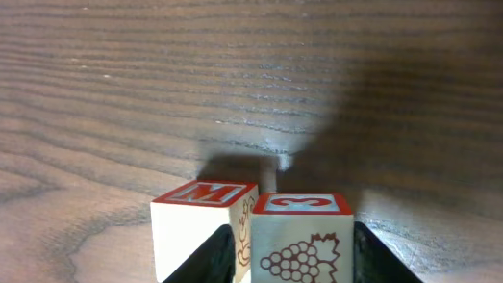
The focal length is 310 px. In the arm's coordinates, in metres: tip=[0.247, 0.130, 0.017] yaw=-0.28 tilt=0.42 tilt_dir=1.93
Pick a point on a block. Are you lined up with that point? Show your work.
Block: pixel (301, 222)
Where the gripper would land: (286, 250)
Error right in the image ≈ 0.006 m
Error up in the image ≈ 0.011 m
Image right, in the arm's axes = (cos(yaw), sin(yaw)) = (cos(-0.28), sin(-0.28)) = (0.961, -0.276)
Image up, in the arm's axes = (-sin(yaw), cos(yaw)) = (0.276, 0.961)
Move = error right * image right + error up * image up = 0.006 * (0.961, -0.276) + 0.011 * (0.276, 0.961) = (0.009, 0.009) m
New position = tip + move = (0.247, 0.130) + (0.009, 0.009) = (0.256, 0.139) m
Length of the move = sqrt(0.009^2 + 0.009^2) = 0.013 m
Lined up (within 0.02 m)? 0.013 < 0.02, so yes
